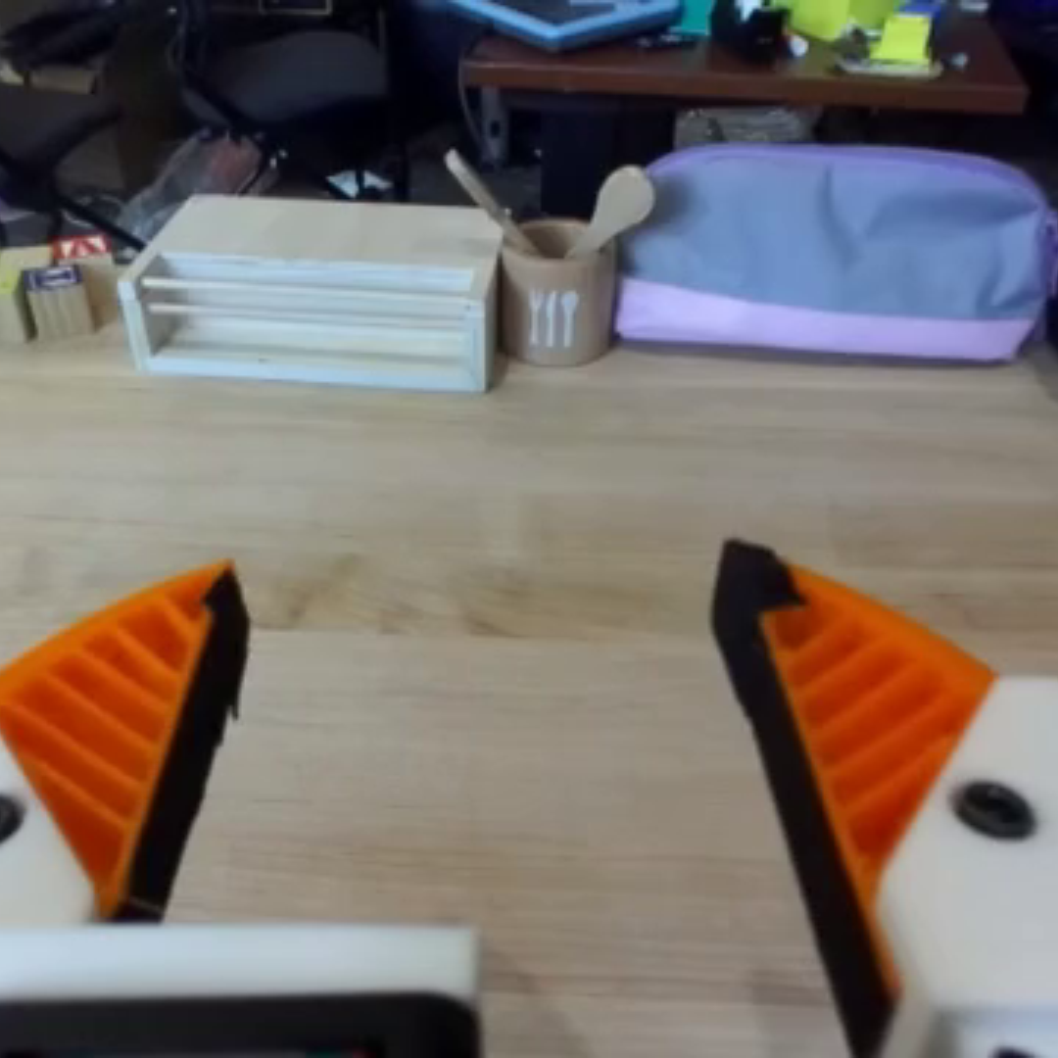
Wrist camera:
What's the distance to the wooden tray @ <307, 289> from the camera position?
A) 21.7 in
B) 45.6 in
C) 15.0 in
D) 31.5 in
A) 21.7 in

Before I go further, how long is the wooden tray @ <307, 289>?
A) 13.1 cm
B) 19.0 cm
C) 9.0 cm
B) 19.0 cm

